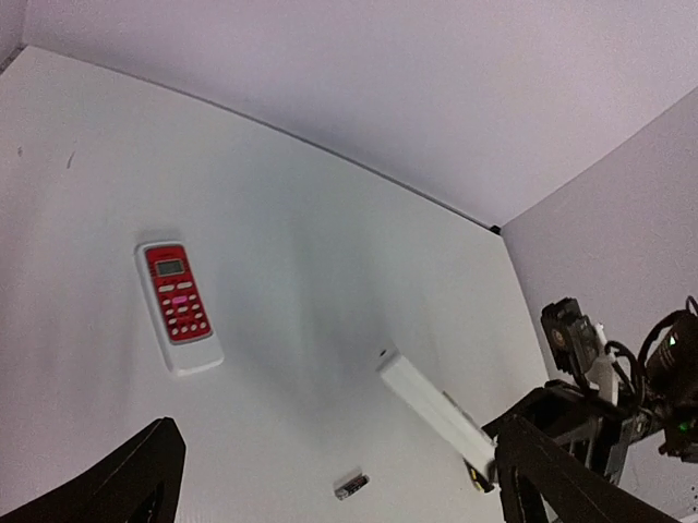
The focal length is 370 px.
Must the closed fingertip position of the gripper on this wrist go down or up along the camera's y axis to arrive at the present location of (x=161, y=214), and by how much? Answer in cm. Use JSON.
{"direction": "up", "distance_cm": 9.8}

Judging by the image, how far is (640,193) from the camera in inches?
26.50

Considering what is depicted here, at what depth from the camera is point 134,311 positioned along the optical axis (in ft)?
1.011

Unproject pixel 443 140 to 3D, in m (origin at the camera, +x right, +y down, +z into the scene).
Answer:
(0.205, -0.226, 0.687)

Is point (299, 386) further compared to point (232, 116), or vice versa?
point (232, 116)

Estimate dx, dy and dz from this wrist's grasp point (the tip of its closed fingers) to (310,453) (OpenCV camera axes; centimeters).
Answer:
(-2.9, 15.0, 24.8)

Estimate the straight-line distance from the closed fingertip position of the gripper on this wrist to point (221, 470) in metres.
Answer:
0.257

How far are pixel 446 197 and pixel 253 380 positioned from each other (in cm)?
66.7

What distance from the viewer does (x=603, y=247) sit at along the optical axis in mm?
739

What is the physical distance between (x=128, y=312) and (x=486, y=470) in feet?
1.070

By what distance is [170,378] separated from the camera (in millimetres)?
299

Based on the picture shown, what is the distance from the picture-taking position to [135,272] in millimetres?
327

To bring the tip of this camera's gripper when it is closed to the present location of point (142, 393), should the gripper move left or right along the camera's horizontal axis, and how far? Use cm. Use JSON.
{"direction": "left", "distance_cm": 17.0}

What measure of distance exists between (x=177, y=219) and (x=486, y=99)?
0.557 m

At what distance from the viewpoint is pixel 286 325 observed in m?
0.407

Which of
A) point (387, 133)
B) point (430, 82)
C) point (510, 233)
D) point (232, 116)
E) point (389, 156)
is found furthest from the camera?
point (510, 233)

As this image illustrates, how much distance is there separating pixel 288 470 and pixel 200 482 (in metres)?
0.090

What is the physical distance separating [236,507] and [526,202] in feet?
3.134

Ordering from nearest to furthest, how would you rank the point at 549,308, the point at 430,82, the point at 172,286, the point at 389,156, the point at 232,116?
the point at 549,308, the point at 172,286, the point at 232,116, the point at 430,82, the point at 389,156

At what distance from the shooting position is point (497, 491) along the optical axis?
466mm

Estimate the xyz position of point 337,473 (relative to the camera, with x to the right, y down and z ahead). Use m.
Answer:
(-0.002, 0.230, 0.346)

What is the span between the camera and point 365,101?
0.592 metres

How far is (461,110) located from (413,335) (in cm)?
41.1

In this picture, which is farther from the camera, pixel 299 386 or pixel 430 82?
pixel 430 82

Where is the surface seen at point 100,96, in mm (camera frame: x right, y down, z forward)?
(-313, -209, 389)

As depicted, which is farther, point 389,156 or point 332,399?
point 389,156

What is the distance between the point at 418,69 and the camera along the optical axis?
0.540 metres
